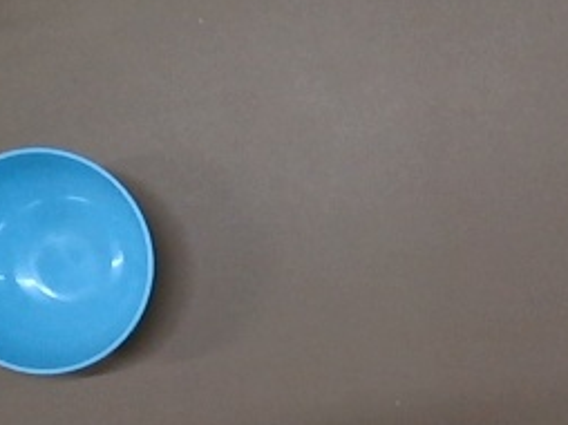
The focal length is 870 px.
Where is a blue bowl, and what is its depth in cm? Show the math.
Position in the image: (41, 244)
Opposite edges: (41, 148), (41, 372)
Size in pixels = 372 − 148 = 224 px
Actual size ≈ 13.4 cm
Depth = focal length × actual size / size in pixels = 870 × 13.4 / 224 = 52.0 cm
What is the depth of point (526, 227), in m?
0.560
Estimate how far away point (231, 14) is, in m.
0.548
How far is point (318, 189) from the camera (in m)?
0.558
